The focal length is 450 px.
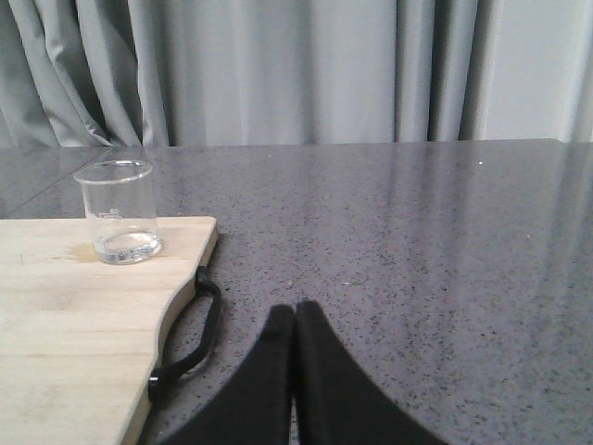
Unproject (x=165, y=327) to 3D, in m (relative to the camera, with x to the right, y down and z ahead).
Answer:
(-0.075, 0.064, 0.255)

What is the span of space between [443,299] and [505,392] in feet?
0.265

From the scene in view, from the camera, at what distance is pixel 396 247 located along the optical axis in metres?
0.366

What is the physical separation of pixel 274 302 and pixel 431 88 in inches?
19.83

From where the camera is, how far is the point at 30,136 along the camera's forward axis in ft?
2.265

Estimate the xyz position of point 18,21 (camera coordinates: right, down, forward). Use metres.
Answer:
(-0.380, -0.258, 0.618)

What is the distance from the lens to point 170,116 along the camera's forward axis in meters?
0.695

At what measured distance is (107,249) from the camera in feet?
1.002

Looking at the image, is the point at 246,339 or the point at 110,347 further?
the point at 246,339

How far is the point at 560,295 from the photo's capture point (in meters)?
0.298

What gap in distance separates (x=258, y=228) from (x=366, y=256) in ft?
0.351

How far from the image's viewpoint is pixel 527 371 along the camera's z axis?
0.767ft

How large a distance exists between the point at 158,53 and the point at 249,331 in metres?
0.512

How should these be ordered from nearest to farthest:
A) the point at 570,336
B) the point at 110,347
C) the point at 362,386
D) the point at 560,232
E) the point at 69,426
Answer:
the point at 362,386 < the point at 69,426 < the point at 110,347 < the point at 570,336 < the point at 560,232

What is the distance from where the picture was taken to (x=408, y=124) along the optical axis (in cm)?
68.6

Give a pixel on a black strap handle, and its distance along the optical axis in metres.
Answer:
[212, 325], 0.258 metres

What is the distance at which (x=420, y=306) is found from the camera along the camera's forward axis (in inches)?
11.39

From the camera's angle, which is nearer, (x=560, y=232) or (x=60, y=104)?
(x=560, y=232)
